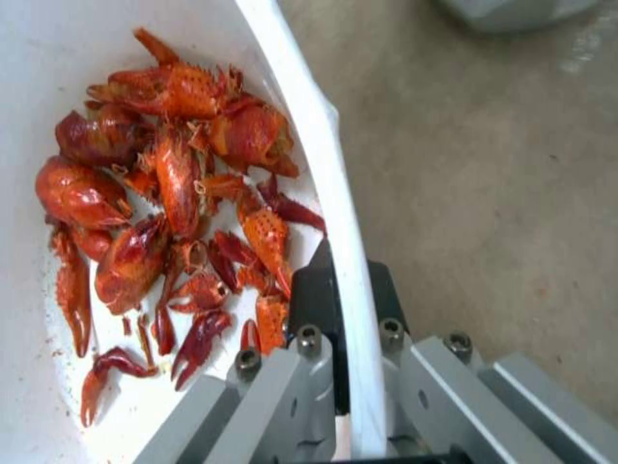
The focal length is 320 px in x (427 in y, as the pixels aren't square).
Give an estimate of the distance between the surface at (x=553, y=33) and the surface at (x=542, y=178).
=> Roughly 25.2 centimetres.
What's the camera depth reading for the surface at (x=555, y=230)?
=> Roughly 76.3 centimetres.
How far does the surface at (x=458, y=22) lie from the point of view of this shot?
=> Roughly 82.2 centimetres.
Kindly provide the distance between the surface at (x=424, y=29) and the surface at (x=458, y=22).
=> Roughly 8.4 centimetres.
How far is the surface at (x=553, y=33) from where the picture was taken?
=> Roughly 73.1 centimetres.
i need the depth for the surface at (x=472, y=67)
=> Roughly 81.7 centimetres.
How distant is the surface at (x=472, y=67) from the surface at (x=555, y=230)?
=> Roughly 36.9 centimetres.
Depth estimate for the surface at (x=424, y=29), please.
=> Roughly 86.2 centimetres.
